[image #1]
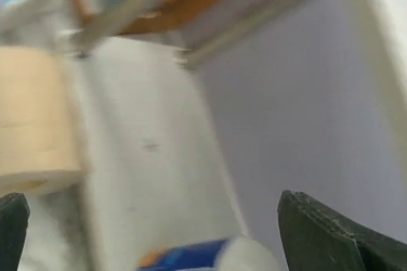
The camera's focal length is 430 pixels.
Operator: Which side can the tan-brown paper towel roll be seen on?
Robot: left
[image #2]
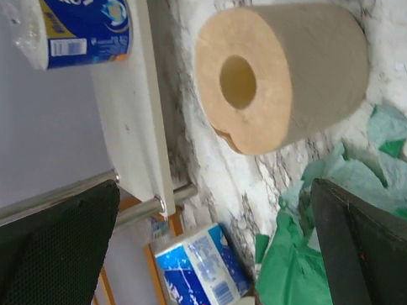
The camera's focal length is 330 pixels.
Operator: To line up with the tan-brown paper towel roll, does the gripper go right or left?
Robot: right
